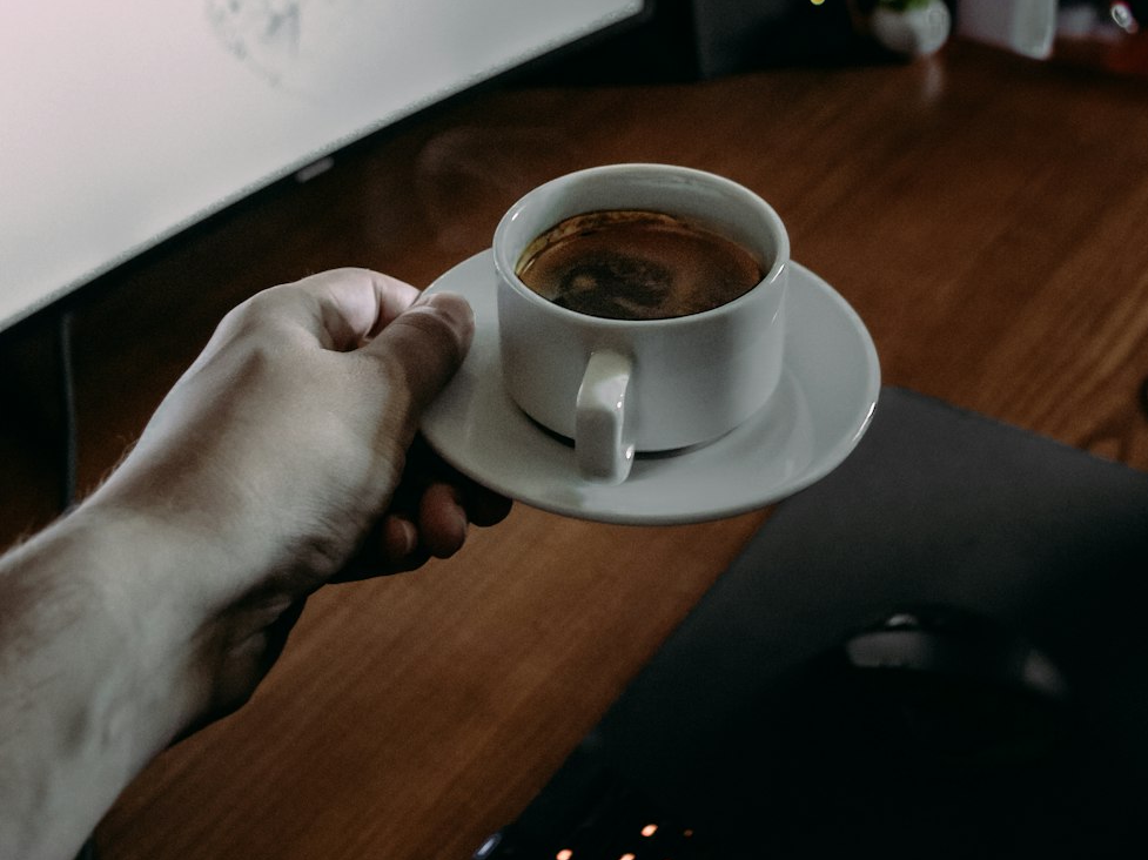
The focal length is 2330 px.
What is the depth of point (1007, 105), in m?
1.26
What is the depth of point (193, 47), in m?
0.97
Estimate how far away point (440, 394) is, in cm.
80.2
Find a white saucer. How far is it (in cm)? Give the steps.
Pixel: (679, 477)
Endpoints: (427, 436), (875, 407)
Size in the image = sqrt((875 - 427)^2 + (436 - 407)^2) = 449 px
True size ≈ 15.0 cm
Depth = focal length * true size / size in the image = 2330 * 15.0 / 449 = 77.8 cm
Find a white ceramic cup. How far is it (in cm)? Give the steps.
Pixel: (643, 354)
Endpoints: (569, 435), (733, 182)
Size in the image = sqrt((733 - 569)^2 + (435 - 182)^2) = 302 px
True size ≈ 9.8 cm
Depth = focal length * true size / size in the image = 2330 * 9.8 / 302 = 75.6 cm
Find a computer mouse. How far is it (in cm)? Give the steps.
Pixel: (950, 690)
Endpoints: (825, 663), (1071, 713)
Size in the image = sqrt((1071 - 825)^2 + (713 - 663)^2) = 251 px
True size ≈ 9.2 cm
Depth = focal length * true size / size in the image = 2330 * 9.2 / 251 = 85.4 cm
